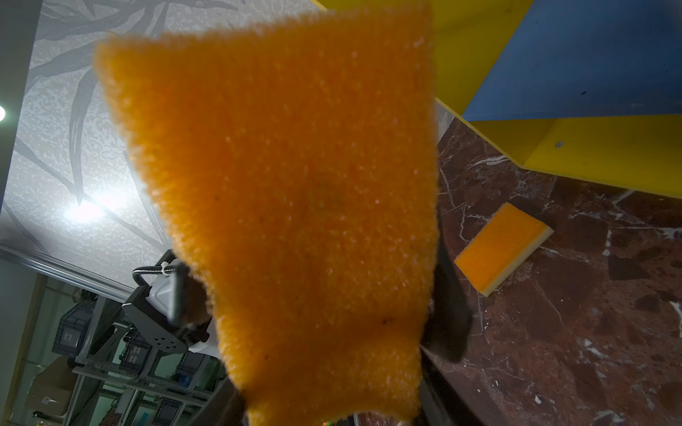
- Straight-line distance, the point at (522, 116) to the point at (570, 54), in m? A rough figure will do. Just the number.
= 0.06
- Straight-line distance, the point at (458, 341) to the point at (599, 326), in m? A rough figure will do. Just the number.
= 0.28
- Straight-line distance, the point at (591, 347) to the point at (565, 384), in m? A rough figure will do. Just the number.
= 0.04
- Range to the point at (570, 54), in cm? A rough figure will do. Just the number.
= 22
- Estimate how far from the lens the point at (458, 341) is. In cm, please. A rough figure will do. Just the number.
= 8
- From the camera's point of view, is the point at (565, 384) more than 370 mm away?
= No.
